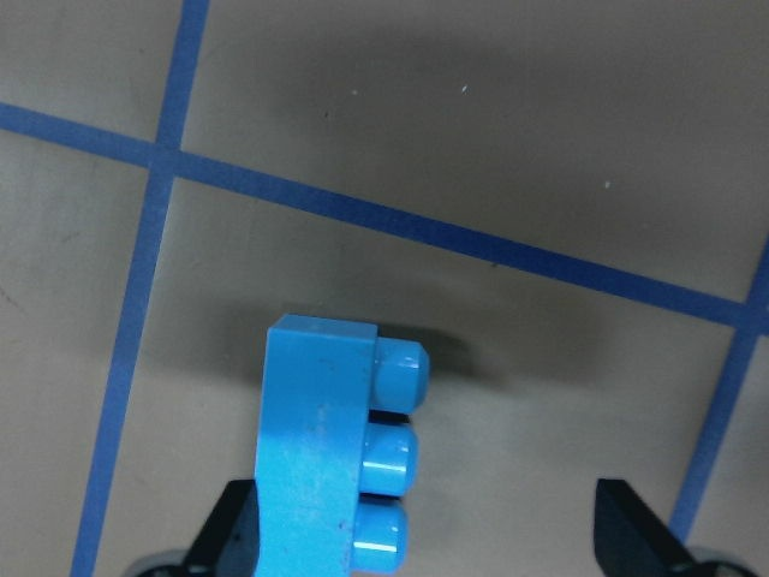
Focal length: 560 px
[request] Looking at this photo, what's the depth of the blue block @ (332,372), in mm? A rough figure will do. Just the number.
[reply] 193
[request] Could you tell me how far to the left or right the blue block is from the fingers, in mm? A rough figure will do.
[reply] 32 to the left
